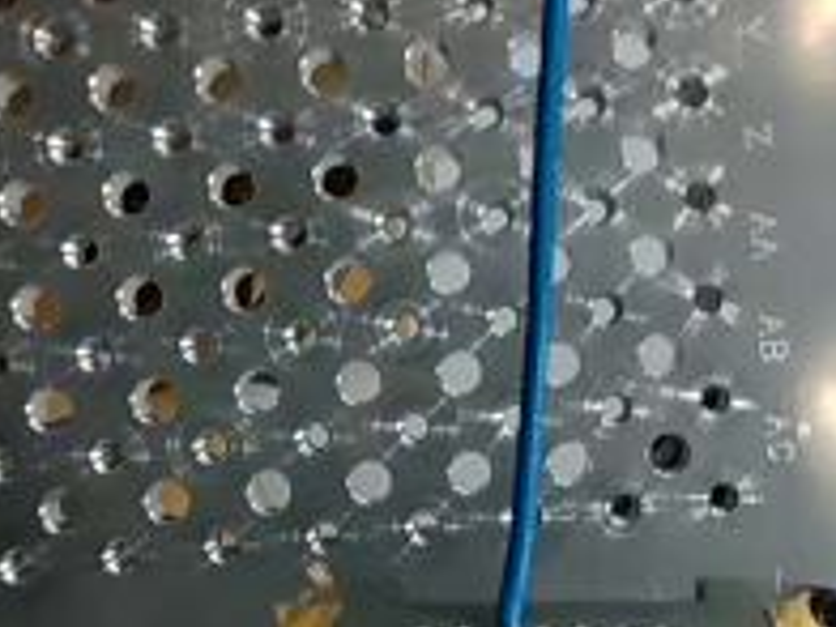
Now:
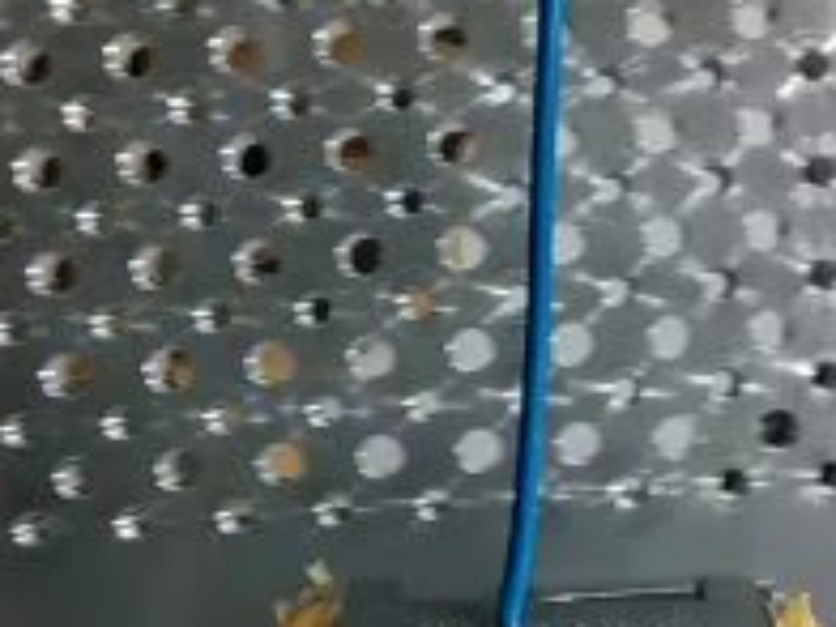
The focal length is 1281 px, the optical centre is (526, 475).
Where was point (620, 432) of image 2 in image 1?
[511, 461]
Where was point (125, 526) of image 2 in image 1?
[9, 570]
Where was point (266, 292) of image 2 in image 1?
[149, 328]
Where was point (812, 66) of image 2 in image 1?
[692, 93]
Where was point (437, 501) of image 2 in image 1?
[327, 535]
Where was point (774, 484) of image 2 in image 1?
[665, 508]
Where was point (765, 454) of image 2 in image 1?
[656, 478]
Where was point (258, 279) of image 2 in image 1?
[140, 315]
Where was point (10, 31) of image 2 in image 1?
out of view
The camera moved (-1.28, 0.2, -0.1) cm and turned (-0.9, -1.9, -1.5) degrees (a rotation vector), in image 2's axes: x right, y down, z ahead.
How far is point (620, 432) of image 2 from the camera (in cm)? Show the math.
Same point in image 1: (511, 461)
Lens distortion: small
Corrected for the turn = (511, 461) rotated by (0.9, 1.9, 1.5) degrees = (554, 441)
Parallax in x = 554 - 620 = -66 px
Pixels from centre = 554 - 526 = 28 px
Depth = (focal length * move right - pixels from centre * move ahead) / parallax = (1281 * (-1.28) - 28 * (-0.1)) / (-66) = (-1639.68 - (-2.8)) / (-66) = -1636.88 / (-66) = 24.8 cm
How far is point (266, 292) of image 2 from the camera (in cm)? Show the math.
Same point in image 1: (149, 328)
Lens distortion: small
Corrected for the turn = (149, 328) rotated by (0.9, 1.9, 1.5) degrees = (198, 300)
Parallax in x = 198 - 266 = -68 px
Pixels from centre = 198 - 526 = -328 px
Depth = (focal length * move right - pixels from centre * move ahead) / parallax = (1281 * (-1.28) - (-328) * (-0.1)) / (-68) = (-1639.68 - 32.8) / (-68) = -1672.48 / (-68) = 24.6 cm
